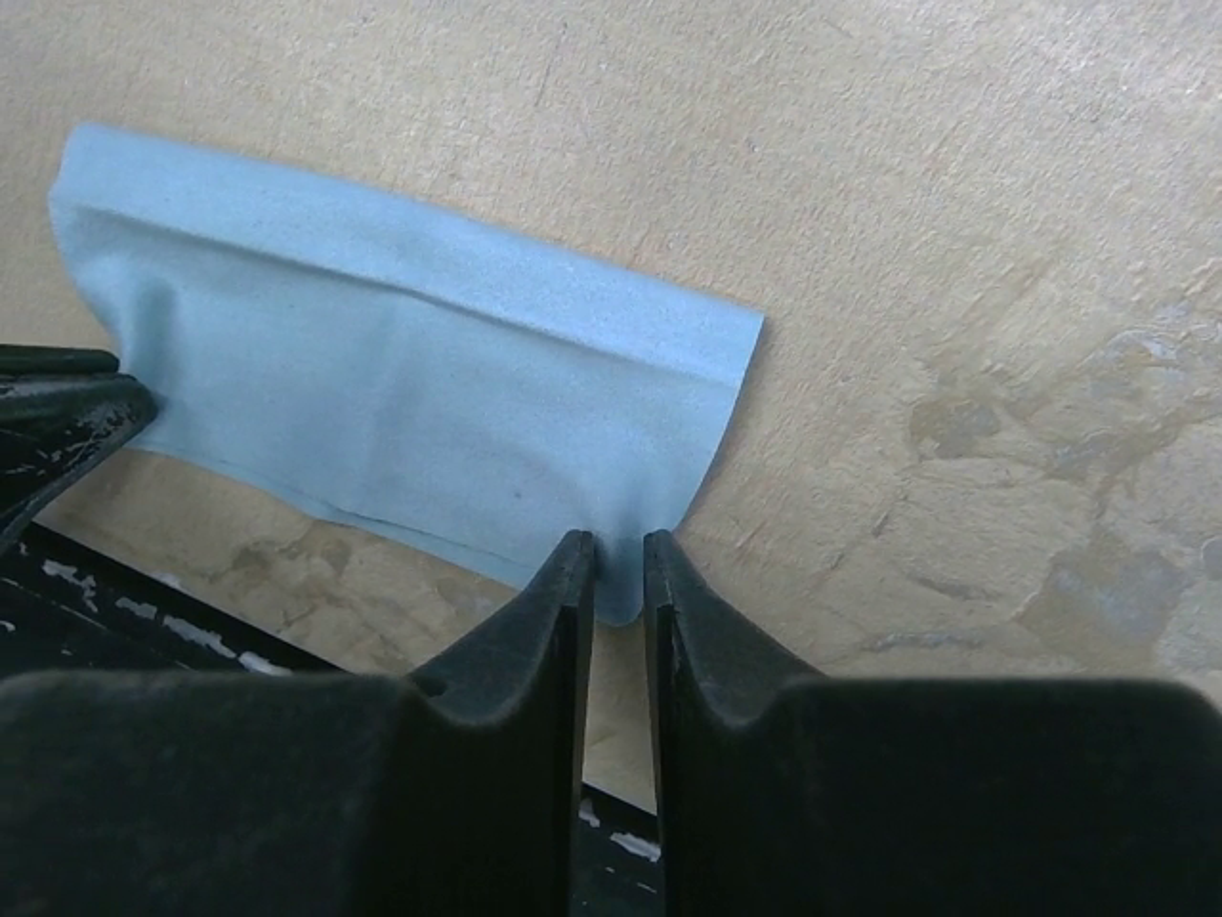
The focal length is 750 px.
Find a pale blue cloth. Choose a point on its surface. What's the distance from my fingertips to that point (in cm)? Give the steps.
Where the fingertips would meet: at (617, 548), depth ≈ 15.0 cm
Pale blue cloth: at (455, 386), depth ≈ 15.1 cm
Forward = object depth - fingertip depth = 15.1 - 15.0 = 0.1 cm
Right of the fingertips ≈ -3.3 cm
Down from the fingertips ≈ -3.2 cm
Straight-line distance = √(forward² + right² + down²) = √(0.1² + (-3.3)² + (-3.2)²) = 4.6 cm
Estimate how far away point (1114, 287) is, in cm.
13.1
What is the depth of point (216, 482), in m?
0.164
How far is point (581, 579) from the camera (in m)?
0.116
